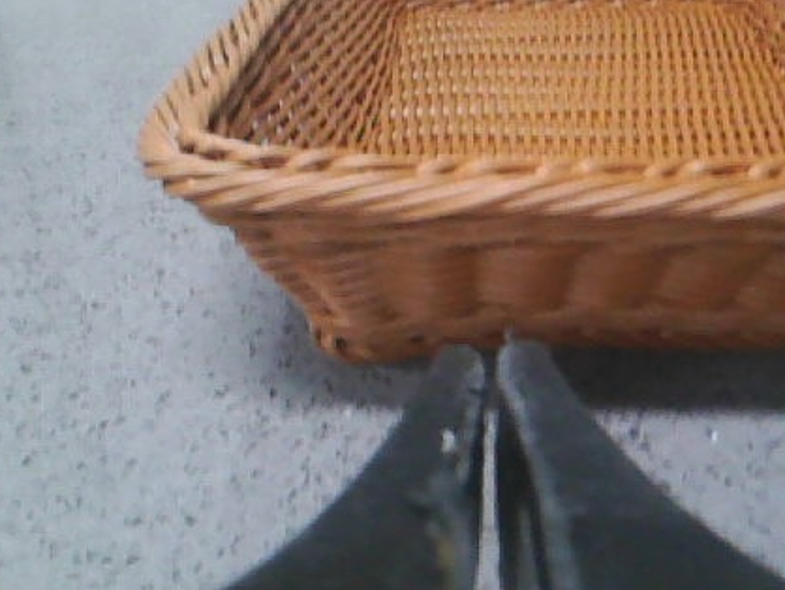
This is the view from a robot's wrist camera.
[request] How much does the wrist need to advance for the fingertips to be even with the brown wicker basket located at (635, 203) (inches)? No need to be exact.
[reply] Estimated 3 inches.
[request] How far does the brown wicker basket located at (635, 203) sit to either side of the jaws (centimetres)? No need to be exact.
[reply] Estimate: 3 centimetres right.
